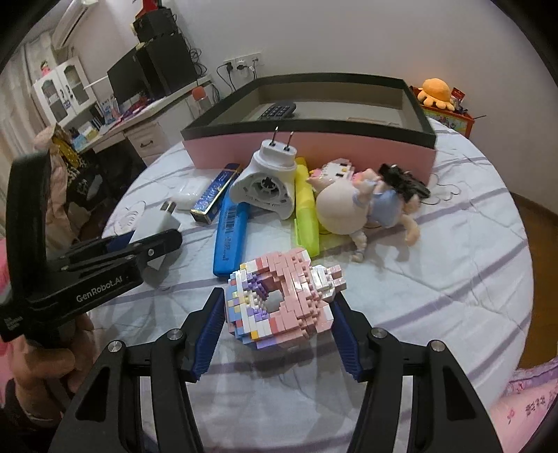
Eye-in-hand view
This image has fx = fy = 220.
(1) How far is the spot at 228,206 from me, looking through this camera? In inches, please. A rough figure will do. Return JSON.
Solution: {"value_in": 7}
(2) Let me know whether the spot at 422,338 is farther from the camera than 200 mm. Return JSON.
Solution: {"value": false}
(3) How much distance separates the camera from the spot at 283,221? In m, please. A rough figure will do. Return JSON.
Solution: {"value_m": 0.18}
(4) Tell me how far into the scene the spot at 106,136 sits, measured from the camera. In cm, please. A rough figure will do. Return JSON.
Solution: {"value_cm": 92}
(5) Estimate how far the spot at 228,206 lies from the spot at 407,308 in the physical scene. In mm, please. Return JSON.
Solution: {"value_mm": 162}
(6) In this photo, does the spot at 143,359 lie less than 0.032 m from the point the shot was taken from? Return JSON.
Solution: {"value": false}
